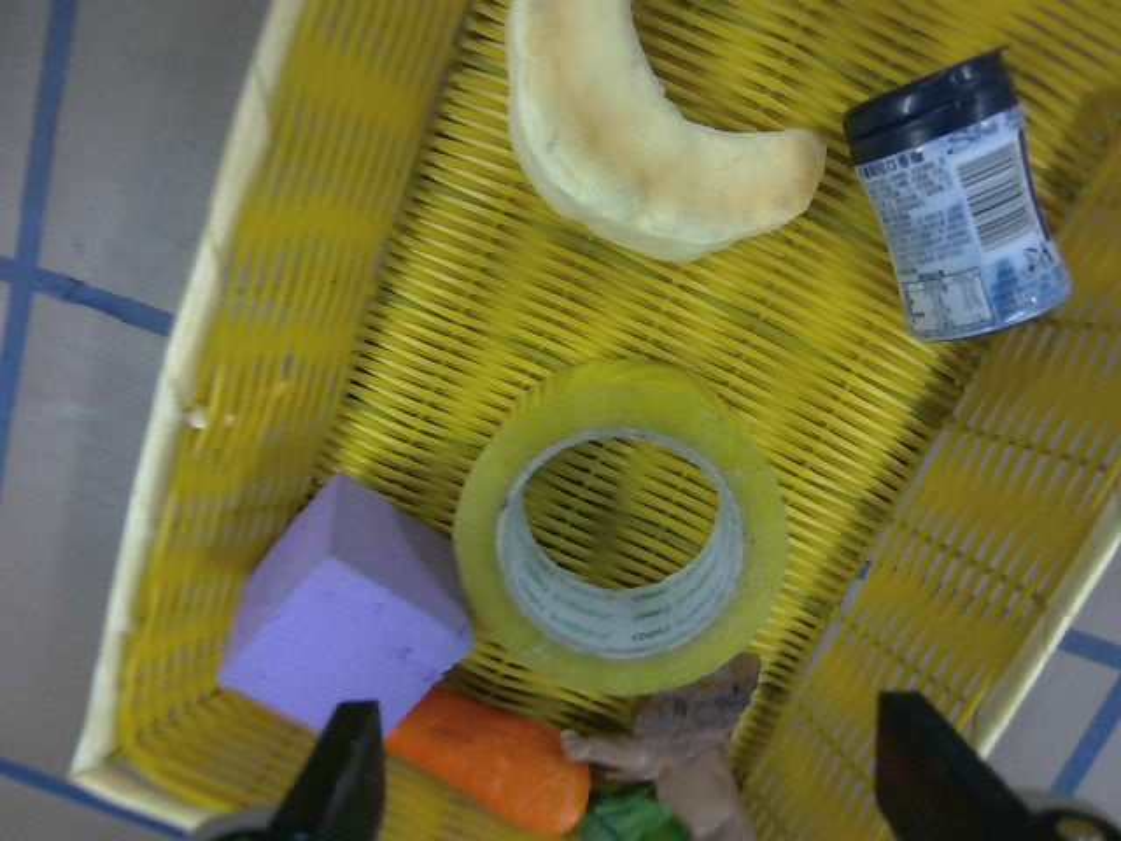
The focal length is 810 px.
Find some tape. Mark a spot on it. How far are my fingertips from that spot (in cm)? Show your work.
Where the fingertips would meet: pixel (624, 716), depth ~ 16.0 cm
Tape: pixel (652, 638), depth ~ 29.4 cm
Ahead = object depth - fingertip depth = 29.4 - 16.0 = 13.4 cm
Right of the fingertips ~ 2.0 cm
Down from the fingertips ~ 2.0 cm
Straight-line distance = sqrt(ahead**2 + right**2 + down**2) = sqrt(13.4**2 + 2.0**2 + 2.0**2) = 13.7 cm
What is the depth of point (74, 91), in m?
0.31
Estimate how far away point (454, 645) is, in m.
0.28
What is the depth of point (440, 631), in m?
0.27
